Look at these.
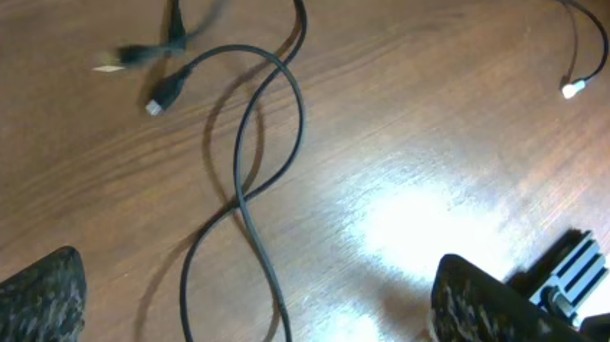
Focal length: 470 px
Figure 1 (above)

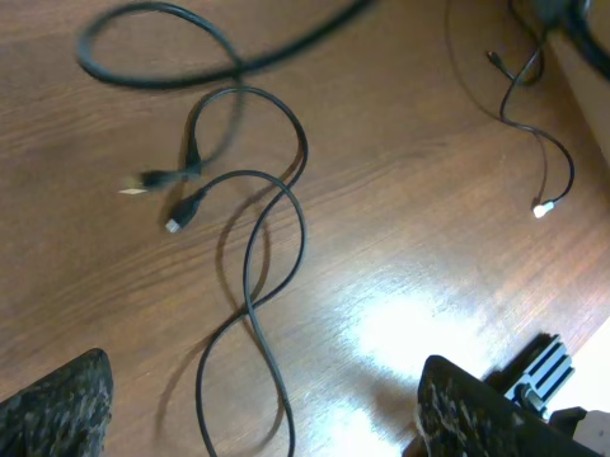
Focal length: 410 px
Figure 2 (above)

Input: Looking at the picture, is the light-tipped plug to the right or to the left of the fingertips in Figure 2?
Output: left
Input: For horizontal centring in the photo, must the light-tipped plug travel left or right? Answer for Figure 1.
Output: right
